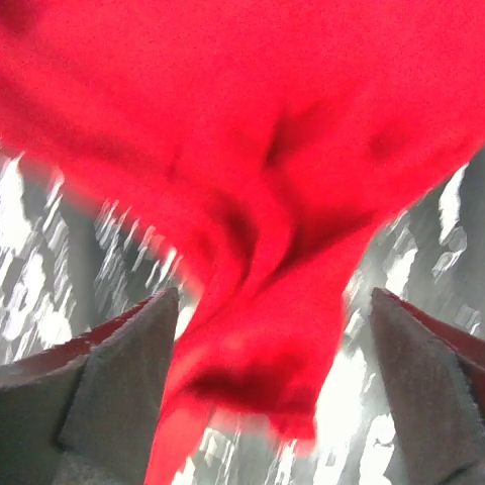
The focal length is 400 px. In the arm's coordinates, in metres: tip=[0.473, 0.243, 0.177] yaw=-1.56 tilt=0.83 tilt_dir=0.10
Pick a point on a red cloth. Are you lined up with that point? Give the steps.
Red cloth: at (265, 130)
Going straight down, the gripper lands at: (289, 267)
Offset right in the image ~ -0.019 m
Offset up in the image ~ 0.097 m
Image right, in the arm's axes = (cos(yaw), sin(yaw)) = (cos(-1.56), sin(-1.56)) = (0.011, -1.000)
Image up, in the arm's axes = (-sin(yaw), cos(yaw)) = (1.000, 0.011)
Move = offset right * image right + offset up * image up = -0.019 * (0.011, -1.000) + 0.097 * (1.000, 0.011) = (0.097, 0.020) m
Goal = tip + move = (0.473, 0.243) + (0.097, 0.020) = (0.570, 0.263) m
Distance to move = sqrt(0.097**2 + 0.020**2) = 0.099 m
Lined up (within 0.02 m)? 0.099 >= 0.02, so no
